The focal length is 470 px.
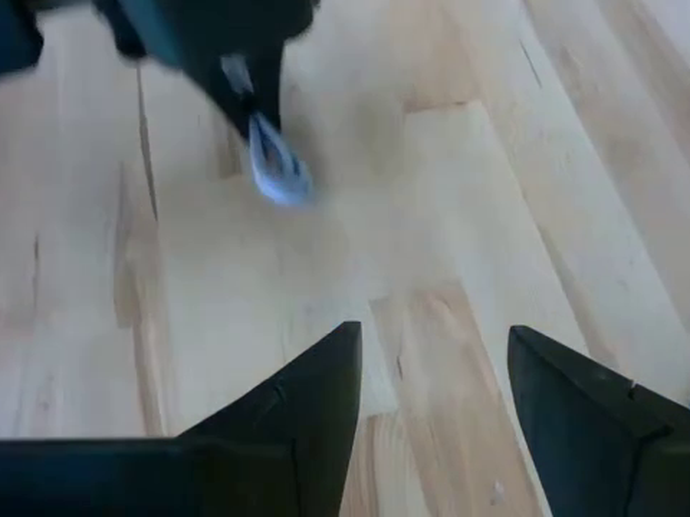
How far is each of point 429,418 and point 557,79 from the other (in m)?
0.19

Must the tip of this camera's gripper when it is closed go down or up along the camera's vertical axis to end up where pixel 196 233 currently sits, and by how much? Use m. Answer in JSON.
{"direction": "up", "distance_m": 0.032}

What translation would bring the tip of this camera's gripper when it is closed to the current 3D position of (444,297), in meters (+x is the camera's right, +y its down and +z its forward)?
(0.024, -0.002, 0.099)

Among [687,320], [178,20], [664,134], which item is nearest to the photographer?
[178,20]

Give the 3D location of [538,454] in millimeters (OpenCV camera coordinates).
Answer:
(37, 38, 86)

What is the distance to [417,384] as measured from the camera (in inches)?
7.66

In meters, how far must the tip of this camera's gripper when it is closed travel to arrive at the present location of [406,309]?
0.10

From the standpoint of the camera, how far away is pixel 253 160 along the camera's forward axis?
0.23 metres

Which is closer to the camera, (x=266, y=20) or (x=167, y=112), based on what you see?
(x=266, y=20)

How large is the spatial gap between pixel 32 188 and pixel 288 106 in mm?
132

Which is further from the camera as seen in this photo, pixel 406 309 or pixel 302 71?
pixel 302 71

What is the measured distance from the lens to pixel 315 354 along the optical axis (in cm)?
8.9

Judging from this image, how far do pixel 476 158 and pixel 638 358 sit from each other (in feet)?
0.39

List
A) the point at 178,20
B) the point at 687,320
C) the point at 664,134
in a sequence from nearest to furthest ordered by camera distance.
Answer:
the point at 178,20 < the point at 687,320 < the point at 664,134

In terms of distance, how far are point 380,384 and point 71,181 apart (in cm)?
18.2

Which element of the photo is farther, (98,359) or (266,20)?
(98,359)

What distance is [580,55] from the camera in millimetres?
251

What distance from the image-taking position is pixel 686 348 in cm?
18.9

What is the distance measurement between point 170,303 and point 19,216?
91 mm

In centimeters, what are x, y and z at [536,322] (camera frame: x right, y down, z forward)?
(8.5, 2.9, 19.9)

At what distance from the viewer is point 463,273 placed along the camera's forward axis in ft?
0.69

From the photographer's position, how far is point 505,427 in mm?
185

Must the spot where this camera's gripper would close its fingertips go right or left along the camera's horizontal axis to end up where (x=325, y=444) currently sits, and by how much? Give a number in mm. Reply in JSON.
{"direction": "left", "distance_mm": 25}

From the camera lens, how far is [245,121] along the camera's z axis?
225mm

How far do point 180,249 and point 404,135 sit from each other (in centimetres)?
12.3

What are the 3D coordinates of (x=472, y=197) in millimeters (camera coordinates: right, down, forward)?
(63, -30, 224)

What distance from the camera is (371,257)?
0.711ft
